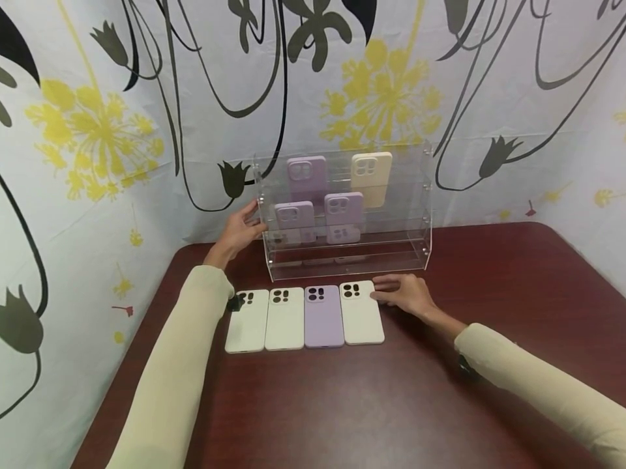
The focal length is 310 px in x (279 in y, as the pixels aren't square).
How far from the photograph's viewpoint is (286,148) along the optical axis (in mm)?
671

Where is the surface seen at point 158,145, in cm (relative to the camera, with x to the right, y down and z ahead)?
(-33.2, -21.3, 66.7)

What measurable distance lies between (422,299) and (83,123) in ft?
2.254

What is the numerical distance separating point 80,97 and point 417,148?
62.7 cm

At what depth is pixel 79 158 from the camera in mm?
550

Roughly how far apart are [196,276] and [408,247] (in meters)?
0.520

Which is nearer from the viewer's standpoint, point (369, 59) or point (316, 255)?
point (369, 59)

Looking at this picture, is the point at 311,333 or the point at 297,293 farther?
the point at 297,293

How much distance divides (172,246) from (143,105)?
0.382 m

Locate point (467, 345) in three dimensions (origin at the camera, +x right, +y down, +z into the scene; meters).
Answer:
(0.231, 0.185, 0.467)

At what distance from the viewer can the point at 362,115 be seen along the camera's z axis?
0.623 meters

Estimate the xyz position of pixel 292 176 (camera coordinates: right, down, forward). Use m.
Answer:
(-0.040, -0.127, 0.607)

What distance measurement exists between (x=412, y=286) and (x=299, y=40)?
0.524 meters

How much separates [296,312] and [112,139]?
0.517 m

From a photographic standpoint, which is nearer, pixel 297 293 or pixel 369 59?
pixel 369 59

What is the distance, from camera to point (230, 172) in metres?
0.692

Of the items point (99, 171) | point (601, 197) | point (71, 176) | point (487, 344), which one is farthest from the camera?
point (601, 197)

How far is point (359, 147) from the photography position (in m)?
0.673

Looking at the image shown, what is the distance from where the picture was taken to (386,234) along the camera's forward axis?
2.720 feet

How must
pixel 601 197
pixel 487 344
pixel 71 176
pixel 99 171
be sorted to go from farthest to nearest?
1. pixel 601 197
2. pixel 99 171
3. pixel 71 176
4. pixel 487 344

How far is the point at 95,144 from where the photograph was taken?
569 millimetres

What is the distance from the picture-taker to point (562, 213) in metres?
0.782

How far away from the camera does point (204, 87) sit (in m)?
0.581
